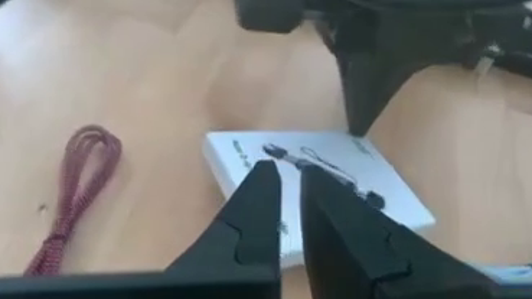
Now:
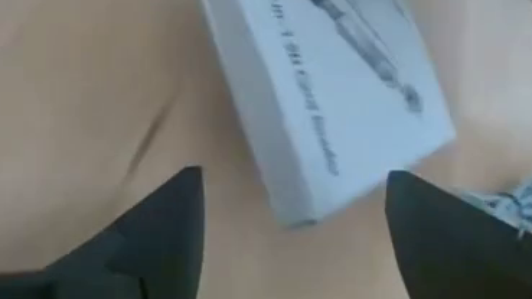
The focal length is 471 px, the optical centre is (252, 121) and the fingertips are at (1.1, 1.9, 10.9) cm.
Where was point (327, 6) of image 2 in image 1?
[288, 158]
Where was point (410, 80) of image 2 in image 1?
[371, 188]
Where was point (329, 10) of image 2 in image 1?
[289, 160]
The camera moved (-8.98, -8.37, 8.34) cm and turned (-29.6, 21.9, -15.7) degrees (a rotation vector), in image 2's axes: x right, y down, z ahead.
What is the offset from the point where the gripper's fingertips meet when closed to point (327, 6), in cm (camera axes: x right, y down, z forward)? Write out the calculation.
Match in image 1: (288, 158)
Lens distortion: small
Without the rotation = (288, 158) rotated by (29.6, -21.9, 15.7) degrees = (120, -122)
Disparity in x = 120 - 327 = -207 px
Pixels from centre = 120 - 252 = -132 px
Depth = (focal length * move right - pixels from centre * move ahead) / disparity = (471 * (-8.98) - (-132) * 8.34) / (-207) = (-4229.58 - (-1100.88)) / (-207) = -3128.7 / (-207) = 15.1 cm
Right of the camera = (x - centre x) * depth / focal length = (327 - 252) * 15.1 / 471 = 2.4 cm
Down from the camera = (y - centre y) * depth / focal length = (6 - 121) * 15.1 / 471 = -3.7 cm
From the fingertips = (right, down, depth) - fingertips = (2.4, -3.7, 15.1) - (1.1, 1.9, 10.9) = (1.3, -5.6, 4.2) cm
Would closing now pinch that exact spot? no
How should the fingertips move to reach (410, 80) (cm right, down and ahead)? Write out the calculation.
Match in image 1: (371, 188)
Lens distortion: small
Without the rotation = (371, 188) rotated by (29.6, -21.9, 15.7) degrees = (200, -58)
Disparity in x = 200 - 410 = -210 px
Pixels from centre = 200 - 252 = -52 px
Depth = (focal length * move right - pixels from centre * move ahead) / disparity = (471 * (-8.98) - (-52) * 8.34) / (-210) = (-4229.58 - (-433.68)) / (-210) = -3795.9 / (-210) = 18.1 cm
Right of the camera = (x - centre x) * depth / focal length = (410 - 252) * 18.1 / 471 = 6.1 cm
Down from the camera = (y - centre y) * depth / focal length = (80 - 121) * 18.1 / 471 = -1.6 cm
From the fingertips = (right, down, depth) - fingertips = (6.1, -1.6, 18.1) - (1.1, 1.9, 10.9) = (5.0, -3.5, 7.2) cm
Would closing now pinch that exact spot? no
